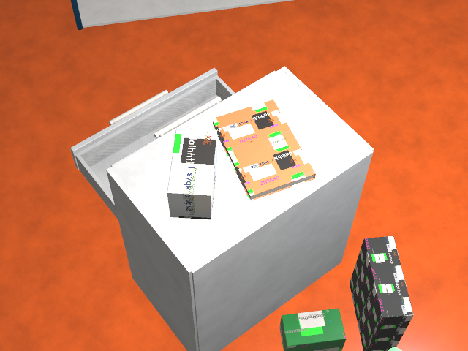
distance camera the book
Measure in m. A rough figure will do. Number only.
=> 1.2
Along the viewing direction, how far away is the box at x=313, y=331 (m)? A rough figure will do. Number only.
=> 1.4
